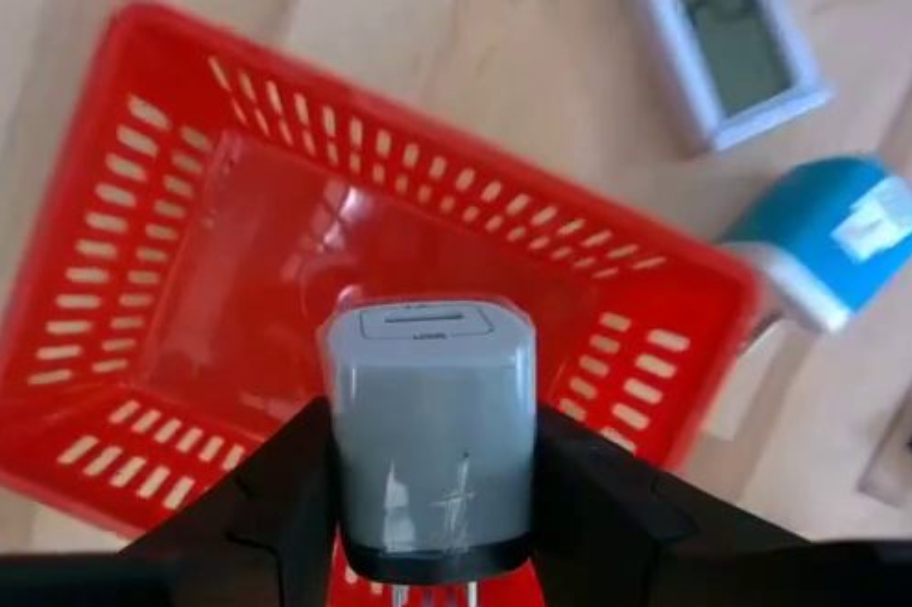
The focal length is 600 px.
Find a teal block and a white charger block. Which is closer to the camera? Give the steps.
Teal block: pixel (835, 233), depth: about 15.5 cm
White charger block: pixel (427, 425), depth: about 8.3 cm
Comparison: 8.3 < 15.5
Closer: white charger block
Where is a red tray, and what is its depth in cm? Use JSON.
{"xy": [161, 277], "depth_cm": 18.4}
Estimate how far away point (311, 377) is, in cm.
19.0
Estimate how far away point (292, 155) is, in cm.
18.2
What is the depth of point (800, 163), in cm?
18.5
